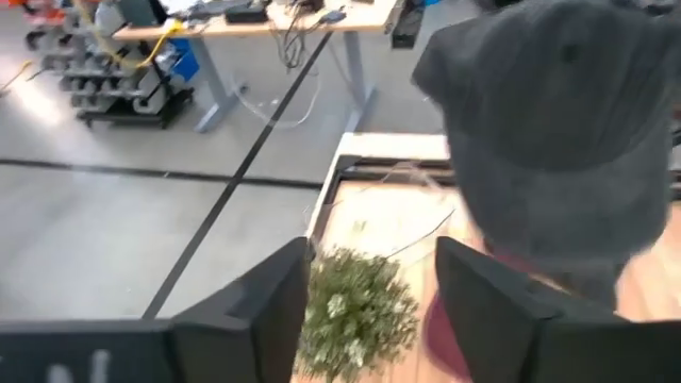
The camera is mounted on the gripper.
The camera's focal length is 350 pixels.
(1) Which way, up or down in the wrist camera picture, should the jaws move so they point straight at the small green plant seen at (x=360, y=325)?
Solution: Down
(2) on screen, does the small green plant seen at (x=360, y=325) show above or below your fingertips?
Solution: Below
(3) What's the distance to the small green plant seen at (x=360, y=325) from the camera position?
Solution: 42.1cm
